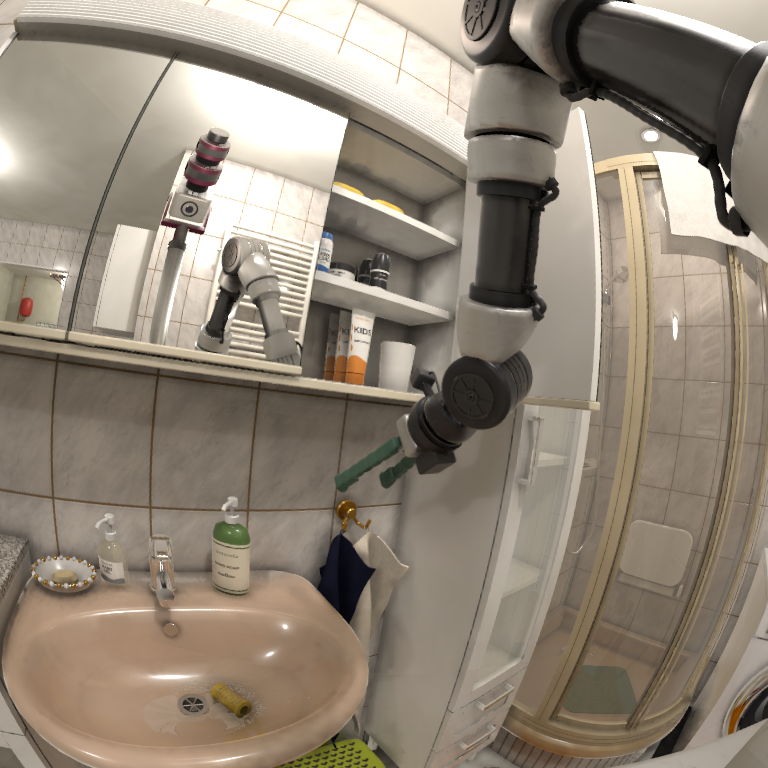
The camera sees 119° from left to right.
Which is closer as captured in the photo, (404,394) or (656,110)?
(656,110)

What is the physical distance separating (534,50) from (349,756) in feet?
4.861

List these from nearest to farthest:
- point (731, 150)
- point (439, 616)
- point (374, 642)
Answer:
1. point (731, 150)
2. point (439, 616)
3. point (374, 642)

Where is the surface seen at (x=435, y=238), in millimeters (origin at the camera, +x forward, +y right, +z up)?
(744, 110, 311)

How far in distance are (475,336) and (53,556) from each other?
2.539ft

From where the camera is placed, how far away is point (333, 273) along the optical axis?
0.691 m

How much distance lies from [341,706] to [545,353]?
1.850 feet

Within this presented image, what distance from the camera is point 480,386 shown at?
0.320 meters

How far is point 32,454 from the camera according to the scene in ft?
1.436

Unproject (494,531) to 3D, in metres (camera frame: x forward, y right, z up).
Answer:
(0.664, 0.216, -0.289)

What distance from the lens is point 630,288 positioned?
2.568ft

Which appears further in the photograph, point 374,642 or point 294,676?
point 374,642

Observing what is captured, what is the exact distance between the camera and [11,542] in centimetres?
37.8

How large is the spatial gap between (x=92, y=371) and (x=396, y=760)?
1.335 meters

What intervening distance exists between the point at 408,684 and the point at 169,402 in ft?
3.006

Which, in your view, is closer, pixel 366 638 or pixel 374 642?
pixel 366 638

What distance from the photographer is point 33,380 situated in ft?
1.442

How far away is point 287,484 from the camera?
73.4 cm

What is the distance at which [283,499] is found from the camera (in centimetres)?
72.9

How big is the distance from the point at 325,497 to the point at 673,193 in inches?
46.92

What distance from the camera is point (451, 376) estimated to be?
339mm

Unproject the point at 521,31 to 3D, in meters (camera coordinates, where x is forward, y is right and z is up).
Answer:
(0.145, 0.086, 0.222)

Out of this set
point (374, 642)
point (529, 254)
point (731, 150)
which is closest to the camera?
point (731, 150)
